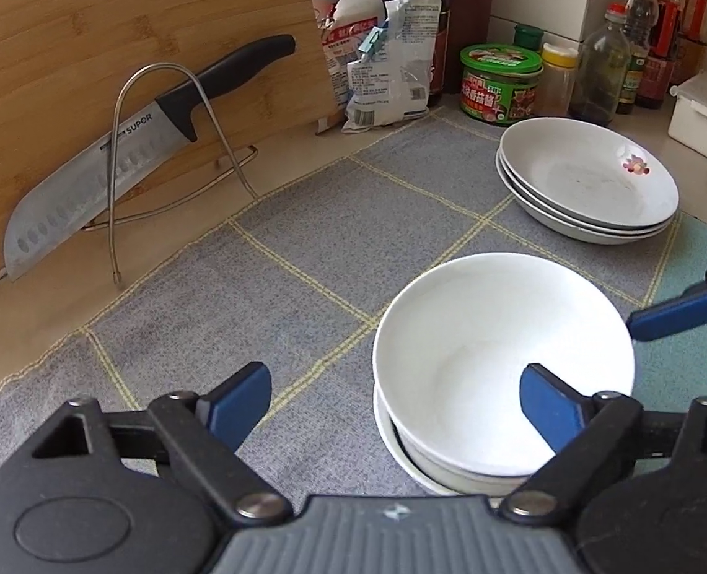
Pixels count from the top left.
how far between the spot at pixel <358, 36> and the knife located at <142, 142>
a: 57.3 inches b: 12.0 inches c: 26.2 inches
b
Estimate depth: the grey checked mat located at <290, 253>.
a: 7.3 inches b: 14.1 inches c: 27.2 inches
b
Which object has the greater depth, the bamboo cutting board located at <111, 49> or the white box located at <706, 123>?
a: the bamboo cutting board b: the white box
b
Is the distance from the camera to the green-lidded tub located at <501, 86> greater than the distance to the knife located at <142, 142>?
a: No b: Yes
b
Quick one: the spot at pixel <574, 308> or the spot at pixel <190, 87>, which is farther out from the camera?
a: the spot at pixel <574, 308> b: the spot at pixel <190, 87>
b
